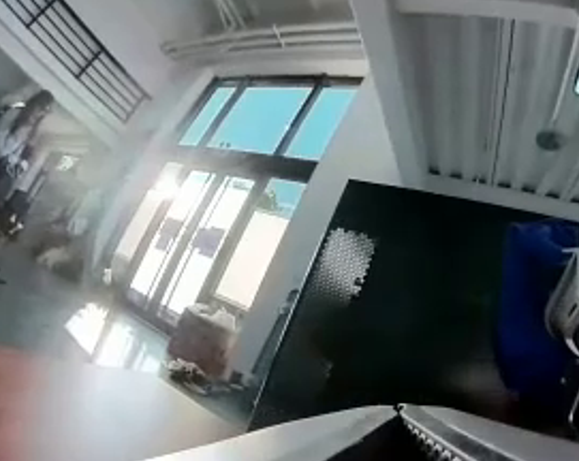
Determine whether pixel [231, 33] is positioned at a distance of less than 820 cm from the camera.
Yes

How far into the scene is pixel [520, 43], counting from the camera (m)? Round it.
1.45 m

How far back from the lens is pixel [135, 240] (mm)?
5508 mm

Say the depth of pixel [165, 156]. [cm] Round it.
635 cm

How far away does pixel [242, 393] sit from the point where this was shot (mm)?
2880 mm

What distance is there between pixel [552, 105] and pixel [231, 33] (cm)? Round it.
565 cm

